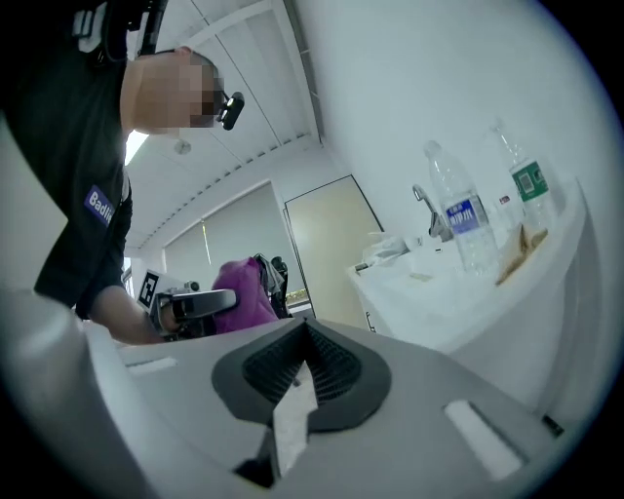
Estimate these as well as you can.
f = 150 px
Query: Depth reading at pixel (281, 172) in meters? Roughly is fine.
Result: 2.3
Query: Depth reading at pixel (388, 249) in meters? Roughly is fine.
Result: 0.8
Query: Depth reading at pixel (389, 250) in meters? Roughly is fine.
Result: 0.8
